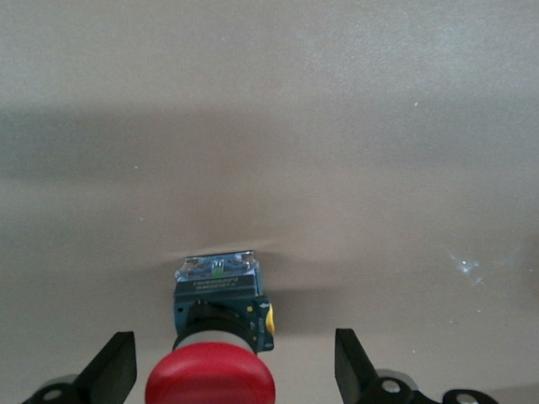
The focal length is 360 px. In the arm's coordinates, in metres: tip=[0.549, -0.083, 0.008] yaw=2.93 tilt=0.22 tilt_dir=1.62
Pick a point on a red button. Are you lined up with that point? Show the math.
Red button: at (211, 383)
Where the gripper would land: (236, 314)
Offset right in the image ≈ -0.006 m
Offset up in the image ≈ 0.028 m (as if seen from straight overhead; perspective puts the point's pixel below the landing spot)
Image right, in the arm's axes = (cos(yaw), sin(yaw)) = (cos(2.93), sin(2.93)) = (-0.978, 0.210)
Image up, in the arm's axes = (-sin(yaw), cos(yaw)) = (-0.210, -0.978)
Move = offset right × image right + offset up × image up = -0.006 × (-0.978, 0.210) + 0.028 × (-0.210, -0.978) = (0.000, -0.029) m
Goal = tip + move = (0.549, -0.083) + (0.000, -0.029) = (0.549, -0.112) m
Distance to move = √(0.000² + (-0.029)²) = 0.029 m
Lined up (within 0.02 m)? 0.029 ≥ 0.02, so no
